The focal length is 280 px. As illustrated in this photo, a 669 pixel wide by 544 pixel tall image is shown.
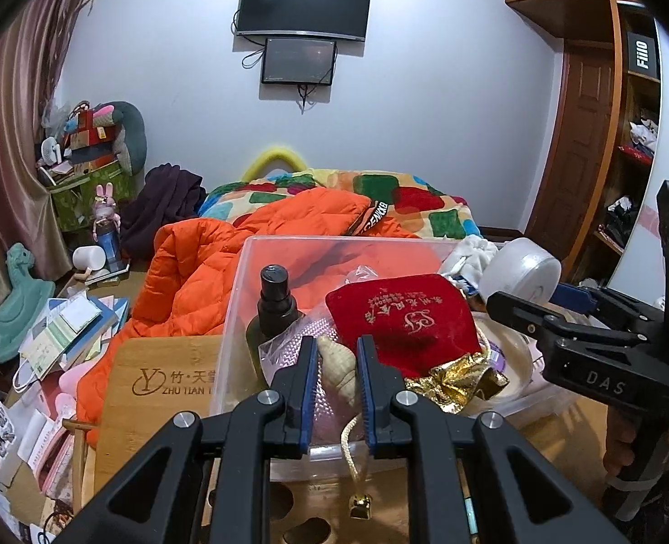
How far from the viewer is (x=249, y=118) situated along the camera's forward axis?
4.567ft

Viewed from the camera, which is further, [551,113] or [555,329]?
[551,113]

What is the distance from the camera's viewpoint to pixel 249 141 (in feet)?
4.83

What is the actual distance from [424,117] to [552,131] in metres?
1.24

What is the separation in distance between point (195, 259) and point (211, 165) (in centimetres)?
141.1

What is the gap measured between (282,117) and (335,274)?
1.54 m

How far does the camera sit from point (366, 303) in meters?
0.14

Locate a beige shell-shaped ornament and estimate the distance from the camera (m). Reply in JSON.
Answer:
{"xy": [340, 366], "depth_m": 0.109}

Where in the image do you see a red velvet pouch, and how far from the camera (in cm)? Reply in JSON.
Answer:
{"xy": [403, 326], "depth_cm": 12.6}

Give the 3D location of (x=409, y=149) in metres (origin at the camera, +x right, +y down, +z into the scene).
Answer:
(0.492, -0.806, 1.667)

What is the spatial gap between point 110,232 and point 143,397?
86.0 cm

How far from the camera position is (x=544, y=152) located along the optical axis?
170.5cm

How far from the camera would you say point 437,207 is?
76.8cm

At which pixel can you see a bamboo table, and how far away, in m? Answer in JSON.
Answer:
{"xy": [158, 380], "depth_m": 0.167}

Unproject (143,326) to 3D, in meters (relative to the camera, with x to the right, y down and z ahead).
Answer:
(-0.294, 0.084, 0.349)

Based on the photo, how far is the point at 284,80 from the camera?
4.094 ft

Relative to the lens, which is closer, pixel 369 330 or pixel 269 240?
pixel 369 330

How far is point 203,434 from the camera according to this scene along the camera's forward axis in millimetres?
62

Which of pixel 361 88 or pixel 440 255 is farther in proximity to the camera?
pixel 361 88

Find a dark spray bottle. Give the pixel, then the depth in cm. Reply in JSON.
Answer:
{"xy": [272, 316], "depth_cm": 13.8}

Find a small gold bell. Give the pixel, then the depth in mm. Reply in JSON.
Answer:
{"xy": [360, 507], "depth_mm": 75}

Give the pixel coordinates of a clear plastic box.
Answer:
[294,241]

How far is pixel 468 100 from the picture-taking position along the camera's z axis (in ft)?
4.86
